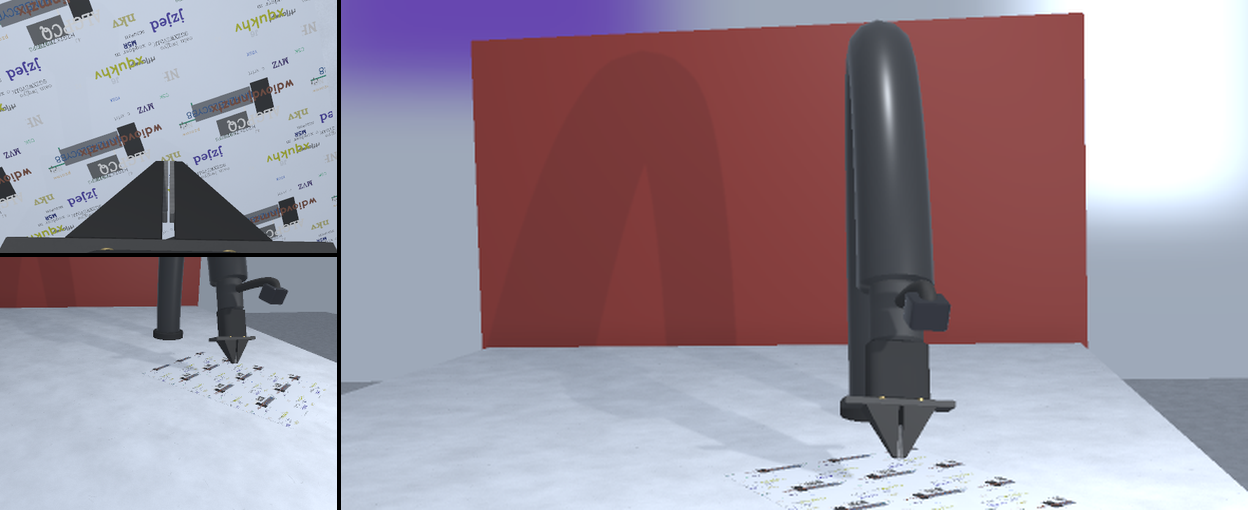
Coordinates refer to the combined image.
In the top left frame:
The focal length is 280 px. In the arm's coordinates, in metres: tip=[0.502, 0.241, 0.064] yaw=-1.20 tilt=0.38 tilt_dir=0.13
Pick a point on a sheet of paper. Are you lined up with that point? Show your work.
Sheet of paper: at (136, 102)
Going straight down, the gripper lands at: (163, 142)
Gap right in the image: about -0.015 m
Gap up in the image: about 0.023 m
Image right, in the arm's axes = (cos(yaw), sin(yaw)) = (cos(-1.20), sin(-1.20)) = (0.362, -0.932)
Image up, in the arm's axes = (-sin(yaw), cos(yaw)) = (0.932, 0.362)
Move = gap right * image right + gap up * image up = -0.015 * (0.362, -0.932) + 0.023 * (0.932, 0.362) = (0.016, 0.022) m
New position = tip + move = (0.502, 0.241) + (0.016, 0.022) = (0.518, 0.263) m
Length of the move = sqrt(0.016^2 + 0.022^2) = 0.027 m
Lined up (within 0.02 m)? 0.027 >= 0.02, so no
